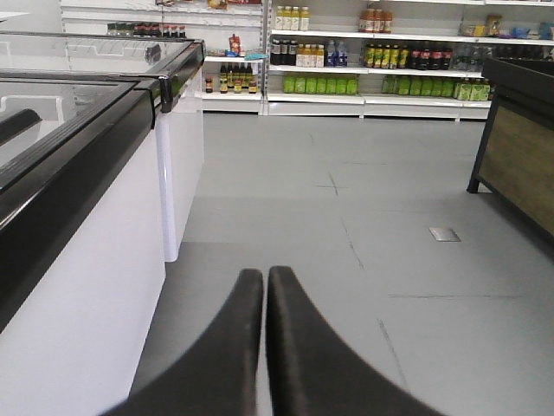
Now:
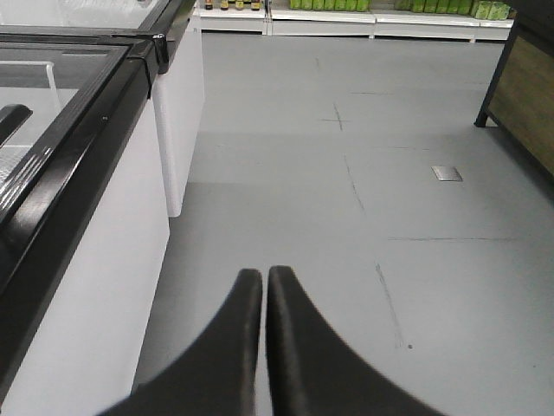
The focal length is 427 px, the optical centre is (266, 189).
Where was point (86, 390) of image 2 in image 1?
[71, 400]
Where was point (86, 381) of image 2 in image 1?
[72, 390]
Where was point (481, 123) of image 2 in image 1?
[473, 189]
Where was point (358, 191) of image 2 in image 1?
[357, 250]
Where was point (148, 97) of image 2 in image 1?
[152, 127]
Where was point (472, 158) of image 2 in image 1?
[467, 220]
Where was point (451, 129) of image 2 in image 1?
[444, 195]
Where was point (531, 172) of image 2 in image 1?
[527, 234]
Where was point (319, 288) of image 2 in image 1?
hidden
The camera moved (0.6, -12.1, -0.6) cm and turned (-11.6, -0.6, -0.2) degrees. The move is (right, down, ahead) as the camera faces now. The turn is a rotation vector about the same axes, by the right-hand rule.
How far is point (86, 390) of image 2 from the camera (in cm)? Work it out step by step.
In image 1: (71, 400)
Lens distortion: small
Without the rotation = (71, 400) rotated by (11.6, 0.6, 0.2) degrees = (90, 300)
Shift in y = 300 − 390 = -90 px
Pixels from centre = 300 − 189 = 111 px
Depth = (focal length × move down − pixels from centre × move ahead) / shift = (427 × (-12.1) − 111 × (-0.6)) / (-90) = (-5166.7 − (-66.6)) / (-90) = -5100.1 / (-90) = 56.7 cm
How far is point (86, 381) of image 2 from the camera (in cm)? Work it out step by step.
In image 1: (72, 390)
Lens distortion: small
Without the rotation = (72, 390) rotated by (11.6, 0.6, 0.2) degrees = (90, 291)
Shift in y = 291 − 381 = -90 px
Pixels from centre = 291 − 189 = 102 px
Depth = (focal length × move down − pixels from centre × move ahead) / shift = (427 × (-12.1) − 102 × (-0.6)) / (-90) = (-5166.7 − (-61.2)) / (-90) = -5105.5 / (-90) = 56.7 cm
